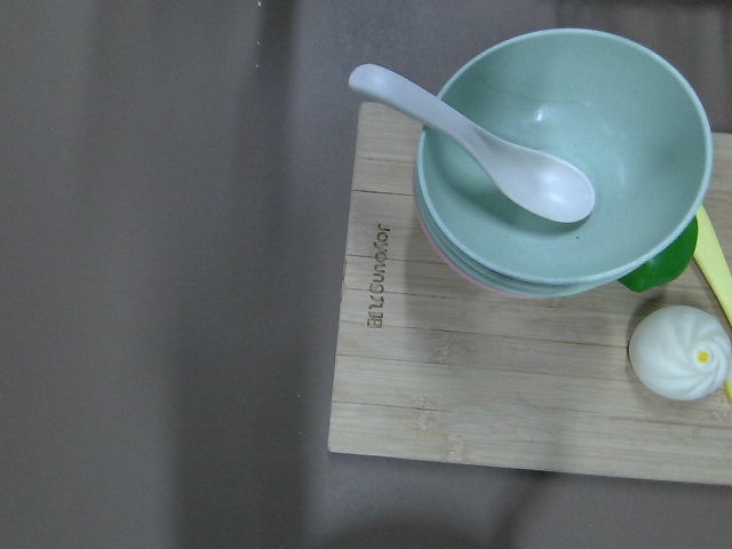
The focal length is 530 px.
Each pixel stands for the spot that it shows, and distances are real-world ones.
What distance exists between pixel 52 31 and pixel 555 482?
0.475m

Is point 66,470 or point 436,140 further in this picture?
point 66,470

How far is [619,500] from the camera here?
0.353 m

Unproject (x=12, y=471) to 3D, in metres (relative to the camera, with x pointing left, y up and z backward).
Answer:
(0.241, -0.135, -0.357)

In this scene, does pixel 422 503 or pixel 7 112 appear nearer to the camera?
pixel 422 503

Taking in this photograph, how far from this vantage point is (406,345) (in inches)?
13.98

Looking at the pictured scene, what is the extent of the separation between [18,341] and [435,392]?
28.8 cm

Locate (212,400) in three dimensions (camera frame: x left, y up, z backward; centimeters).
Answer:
(10.6, -8.7, -36.0)

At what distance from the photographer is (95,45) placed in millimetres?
380

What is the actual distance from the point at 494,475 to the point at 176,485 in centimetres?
21.4

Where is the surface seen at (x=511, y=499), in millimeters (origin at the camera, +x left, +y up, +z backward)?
(-97, -152, -354)

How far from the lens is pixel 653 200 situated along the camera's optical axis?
0.881 feet

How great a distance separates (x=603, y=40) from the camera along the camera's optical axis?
267 mm

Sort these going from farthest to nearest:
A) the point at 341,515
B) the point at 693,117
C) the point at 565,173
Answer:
the point at 341,515, the point at 565,173, the point at 693,117

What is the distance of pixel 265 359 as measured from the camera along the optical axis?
361 millimetres

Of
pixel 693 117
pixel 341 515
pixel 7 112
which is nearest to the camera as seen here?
pixel 693 117

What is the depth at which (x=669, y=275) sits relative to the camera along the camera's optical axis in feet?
1.051

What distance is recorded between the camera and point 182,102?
376 millimetres

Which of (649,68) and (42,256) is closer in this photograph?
(649,68)

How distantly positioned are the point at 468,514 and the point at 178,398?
210 mm

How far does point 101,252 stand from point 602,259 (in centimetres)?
32.0

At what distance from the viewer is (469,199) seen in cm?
30.2

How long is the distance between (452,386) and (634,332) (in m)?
0.126
